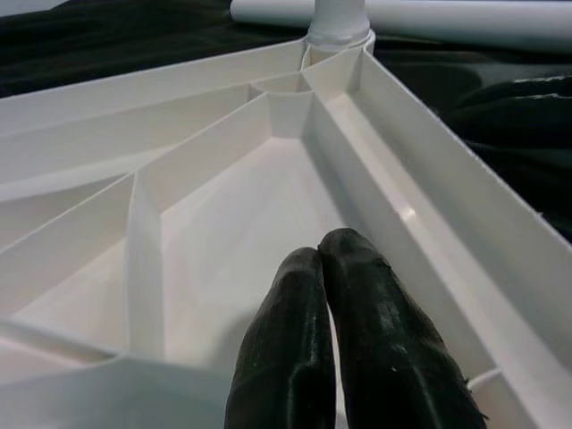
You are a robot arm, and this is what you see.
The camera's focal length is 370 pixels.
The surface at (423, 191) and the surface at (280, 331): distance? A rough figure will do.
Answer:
139 millimetres.
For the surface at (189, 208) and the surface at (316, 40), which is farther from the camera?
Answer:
The surface at (316, 40).
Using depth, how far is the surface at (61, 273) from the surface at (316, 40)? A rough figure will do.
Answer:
222 millimetres.
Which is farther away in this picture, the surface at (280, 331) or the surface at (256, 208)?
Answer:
The surface at (256, 208).
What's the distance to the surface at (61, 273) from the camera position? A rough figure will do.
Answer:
164 millimetres.
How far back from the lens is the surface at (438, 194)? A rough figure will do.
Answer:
179 millimetres.
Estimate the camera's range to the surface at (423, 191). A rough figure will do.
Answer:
181 millimetres.
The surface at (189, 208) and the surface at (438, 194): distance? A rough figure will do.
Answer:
126 millimetres.
